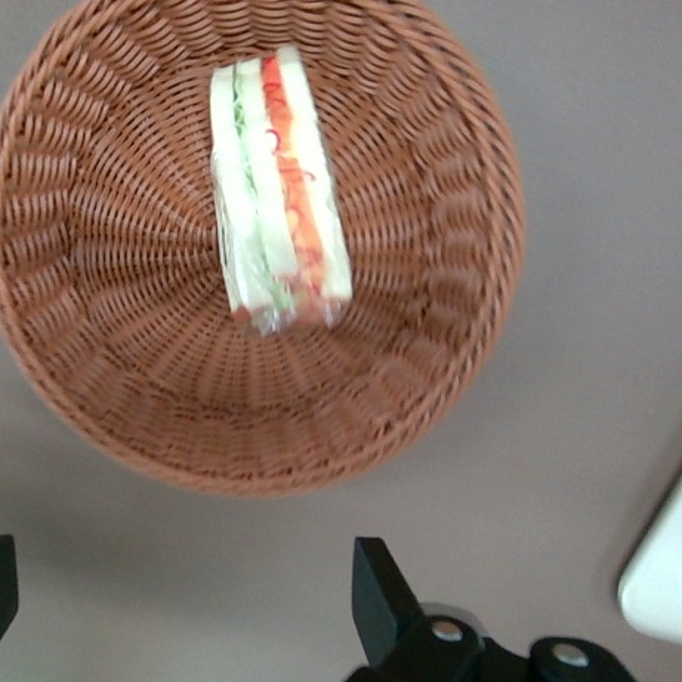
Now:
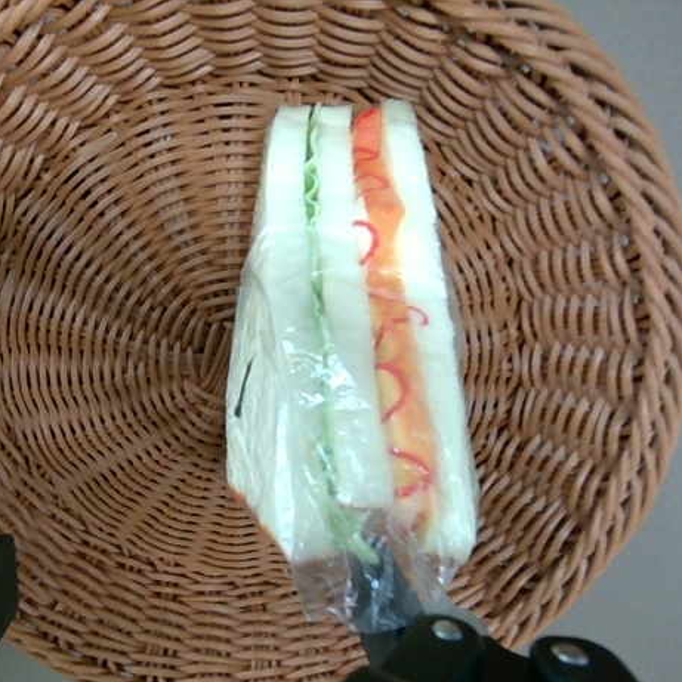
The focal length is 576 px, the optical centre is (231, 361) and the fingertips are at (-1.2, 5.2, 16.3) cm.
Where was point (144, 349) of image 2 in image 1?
[175, 260]
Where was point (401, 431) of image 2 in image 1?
[302, 238]
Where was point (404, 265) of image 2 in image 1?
[297, 149]
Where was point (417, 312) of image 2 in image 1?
[308, 174]
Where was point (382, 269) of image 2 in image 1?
[284, 155]
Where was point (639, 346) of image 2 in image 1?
[474, 142]
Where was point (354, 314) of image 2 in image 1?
[270, 182]
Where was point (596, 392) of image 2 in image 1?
[468, 183]
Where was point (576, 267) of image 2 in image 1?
[424, 107]
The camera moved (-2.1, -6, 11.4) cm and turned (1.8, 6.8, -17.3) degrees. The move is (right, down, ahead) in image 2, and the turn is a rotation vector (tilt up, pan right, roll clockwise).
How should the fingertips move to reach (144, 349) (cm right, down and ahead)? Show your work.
In image 1: (175, 260)
Lens distortion: small
Corrected for the turn = (175, 260) rotated by (-1.8, -6.8, 17.3) degrees = (137, 254)
Parallax in y = 254 - 349 = -95 px
Pixels from centre = 254 - 361 = -107 px
Depth = (focal length * move down - pixels from centre * move ahead) / parallax = (576 * (-6) - (-107) * 11.4) / (-95) = (-3456 - (-1219.8)) / (-95) = -2236.2 / (-95) = 23.5 cm
Right of the camera = (x - centre x) * depth / focal length = (144 - 231) * 23.5 / 576 = -3.5 cm
Down from the camera = (y - centre y) * depth / focal length = (349 - 361) * 23.5 / 576 = -0.5 cm
Offset = (right, down, depth) - fingertips = (-3.5, -0.5, 23.5) - (-1.2, 5.2, 16.3) = (-2.3, -5.7, 7.2) cm
Between the fingers? no
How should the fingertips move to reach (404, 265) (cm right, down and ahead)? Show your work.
In image 1: (297, 149)
Lens distortion: small
Corrected for the turn = (297, 149) rotated by (-1.8, -6.8, 17.3) degrees = (285, 190)
Parallax in x = 285 - 404 = -119 px
Pixels from centre = 285 - 231 = 54 px
Depth = (focal length * move right - pixels from centre * move ahead) / parallax = (576 * (-2.1) - 54 * 11.4) / (-119) = (-1209.6 - 615.6) / (-119) = -1825.2 / (-119) = 15.3 cm
Right of the camera = (x - centre x) * depth / focal length = (404 - 231) * 15.3 / 576 = 4.6 cm
Down from the camera = (y - centre y) * depth / focal length = (265 - 361) * 15.3 / 576 = -2.6 cm
Offset = (right, down, depth) - fingertips = (4.6, -2.6, 15.3) - (-1.2, 5.2, 16.3) = (5.8, -7.8, -1.0) cm
Between the fingers? no
